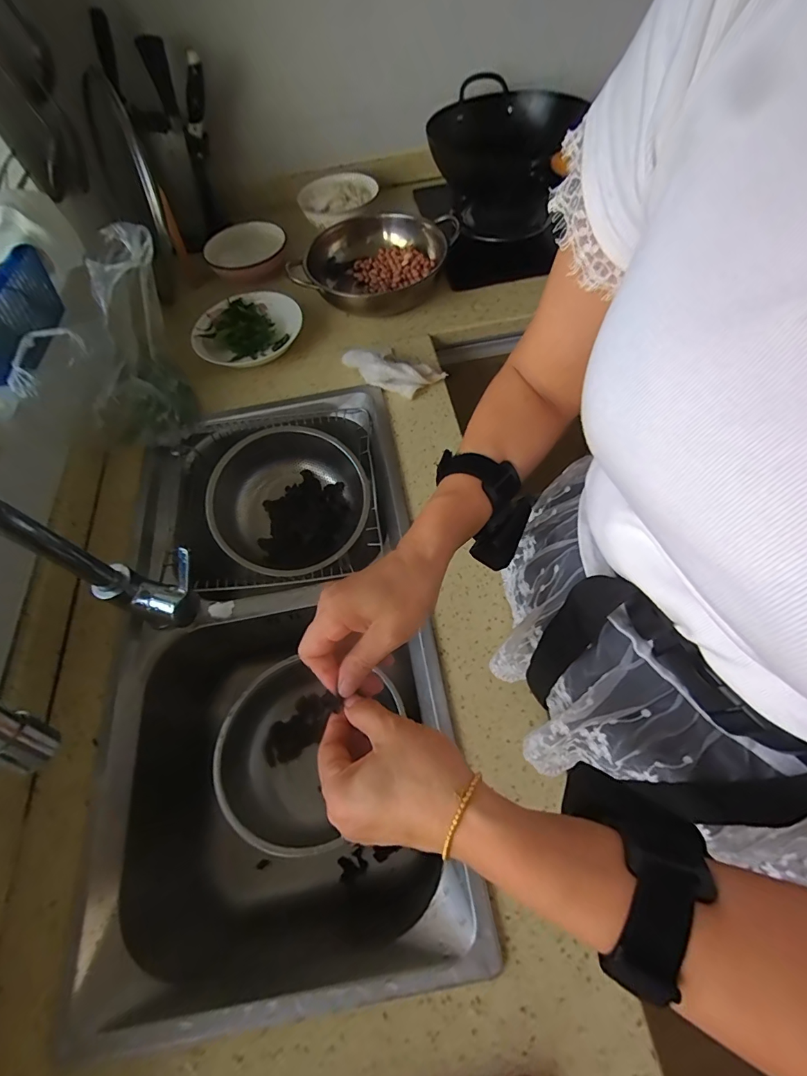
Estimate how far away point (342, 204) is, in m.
0.919
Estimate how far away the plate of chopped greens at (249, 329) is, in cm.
77.9
